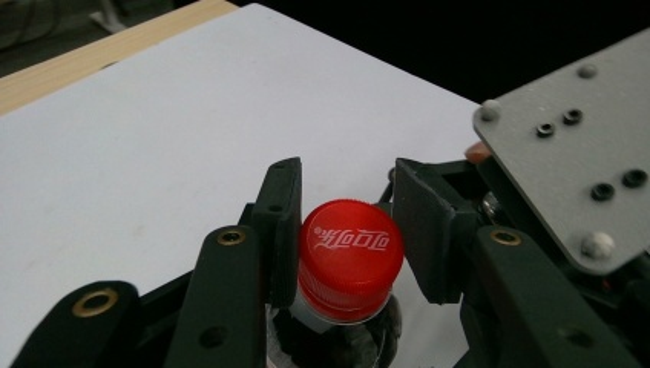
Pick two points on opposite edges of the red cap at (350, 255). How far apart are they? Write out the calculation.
Actual size: about 4.3 cm
Endpoints: (348, 323), (353, 200)
Apparent size = sqrt((353 - 348)^2 + (323 - 200)^2) = 123 px
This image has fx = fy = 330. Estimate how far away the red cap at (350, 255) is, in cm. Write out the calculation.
Distance = focal length * actual size / apparent size = 330 * 4.3 / 123 = 11.5 cm
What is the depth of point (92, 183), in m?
0.305
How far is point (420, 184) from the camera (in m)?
0.093
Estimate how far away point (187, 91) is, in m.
0.397
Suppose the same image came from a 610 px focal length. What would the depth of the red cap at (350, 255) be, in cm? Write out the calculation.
Distance = focal length * actual size / apparent size = 610 * 4.3 / 123 = 21.3 cm
